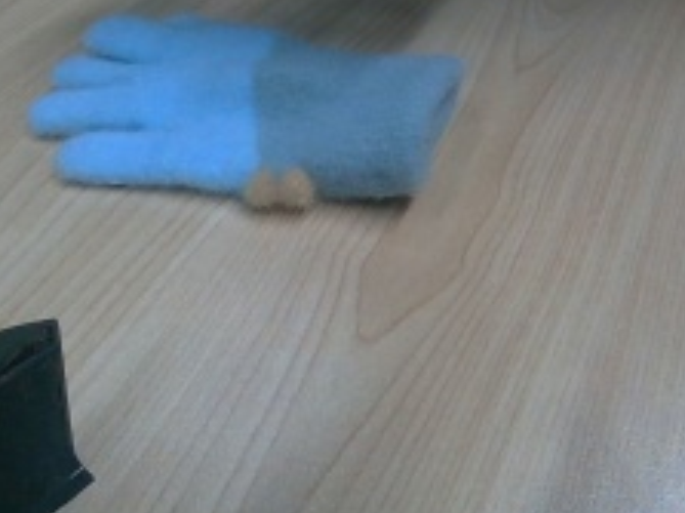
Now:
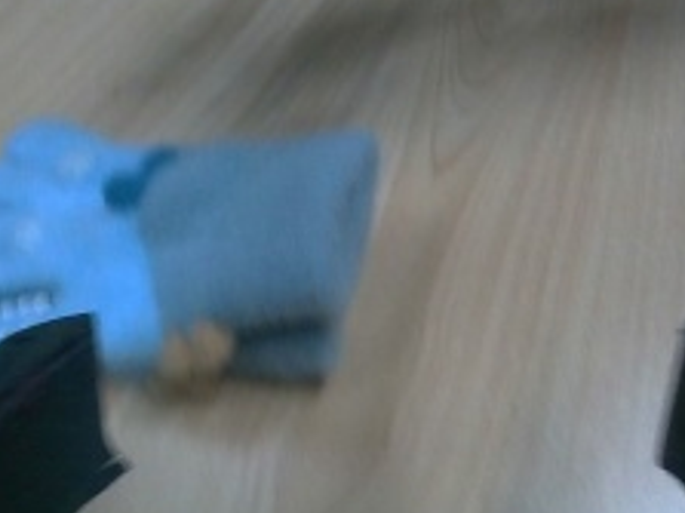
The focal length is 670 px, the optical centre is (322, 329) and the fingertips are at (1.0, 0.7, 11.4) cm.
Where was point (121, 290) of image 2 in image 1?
[225, 140]
